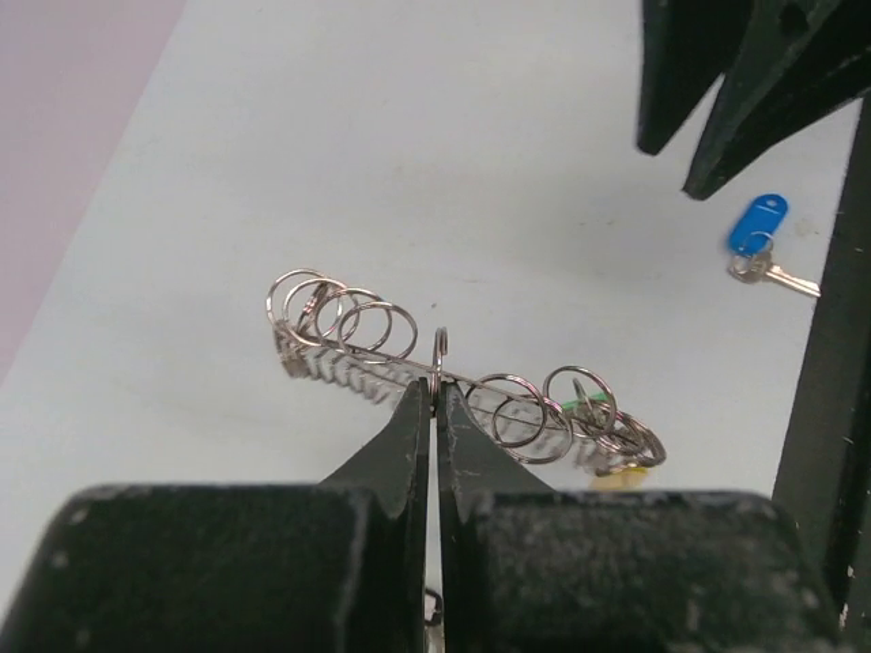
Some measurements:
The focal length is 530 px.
- How long is the blue-tagged key please? Report lengths in millimetres. Just the number.
= 47
- how wide the blue-tagged key is? Report lengths in millimetres. Just the number.
= 21
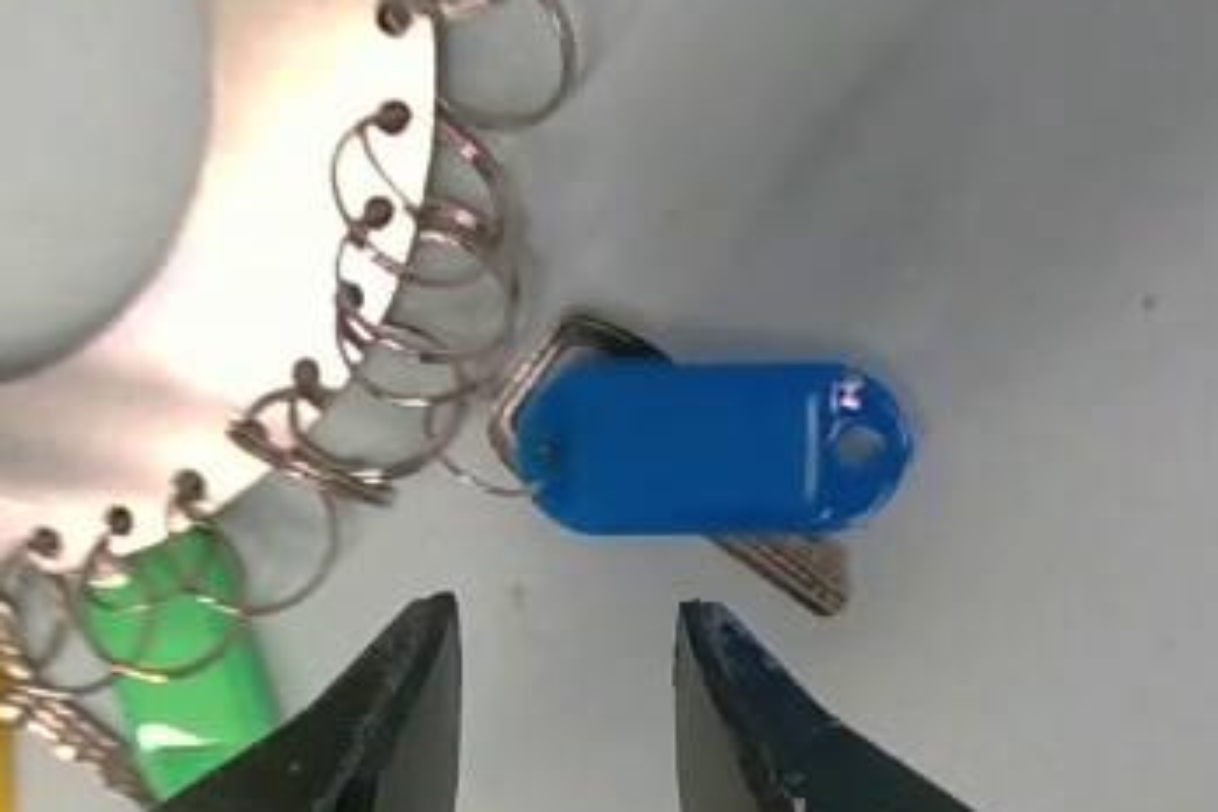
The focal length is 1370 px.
- How long is the blue tag please? Report lengths in millimetres. Just the number.
= 50
- how wide the blue tag is? Report lengths in millimetres. Just the number.
= 22
